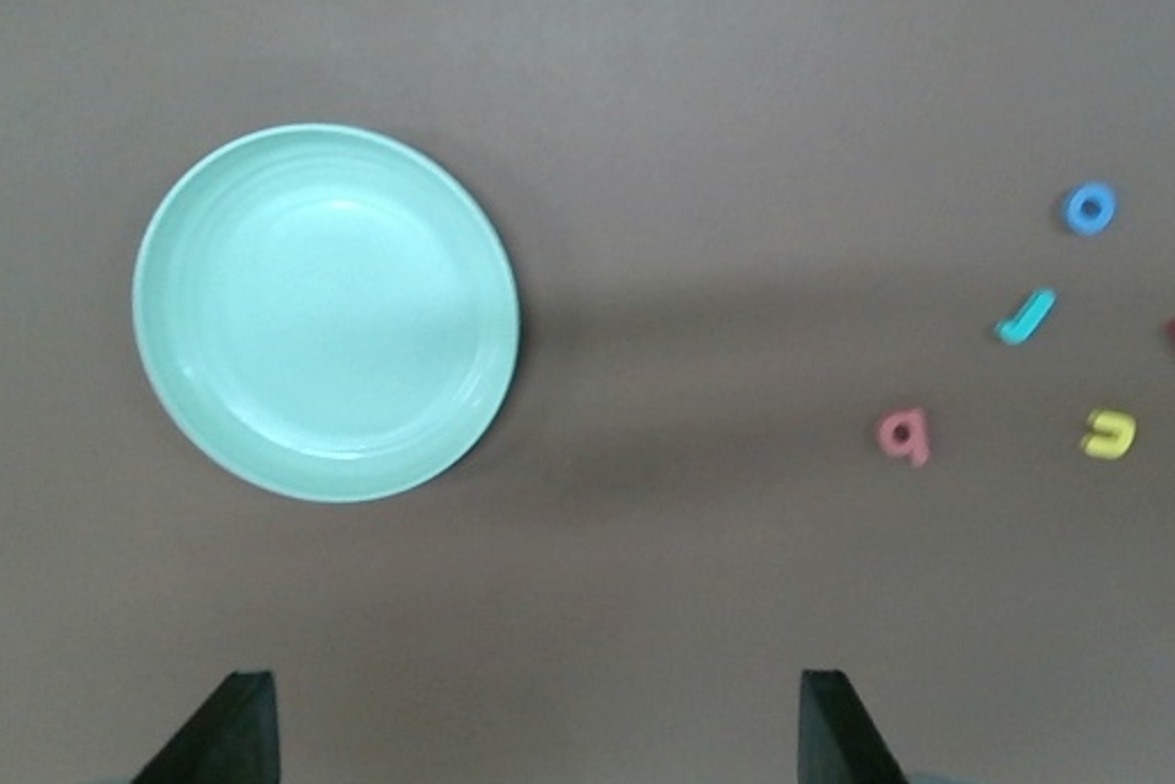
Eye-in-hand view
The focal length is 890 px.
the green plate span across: 198mm.
